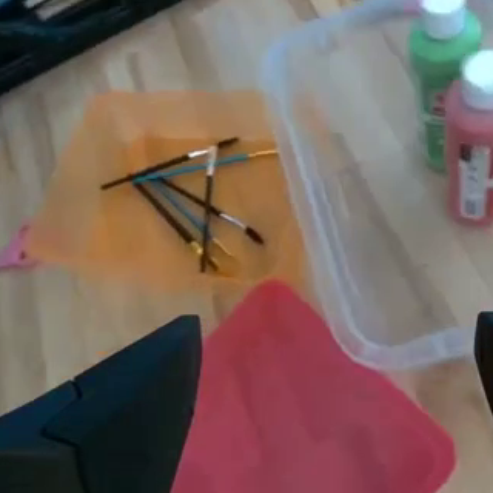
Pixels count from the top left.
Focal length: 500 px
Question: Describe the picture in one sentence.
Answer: Several paintbrushes lie on an orange sheet on a wooden surface, near a clear plastic container, two bottles and a flat pinkish-red item, with dark gripper parts at the edges.

Question: What left-right shift would put the TCP in line with the brushes @ column 214, row 210? Tell me briefly.
Answer: 9.8 cm left, approximately.

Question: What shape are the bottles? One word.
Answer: Cylindrical

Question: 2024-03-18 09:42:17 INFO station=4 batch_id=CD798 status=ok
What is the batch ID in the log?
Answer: The batch ID is CD798.

Question: how far the green bottle @ column 442, row 51 from gripper fingers
Tell me briefly.
Answer: The green bottle @ column 442, row 51 is 28.7 cm away.

Question: Operator check: the pink-red bottle @ column 486, row 134 left or right of TCP? Tell me briefly.
Answer: It's right for the pink-red bottle @ column 486, row 134.

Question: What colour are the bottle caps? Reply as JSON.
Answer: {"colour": "white"}

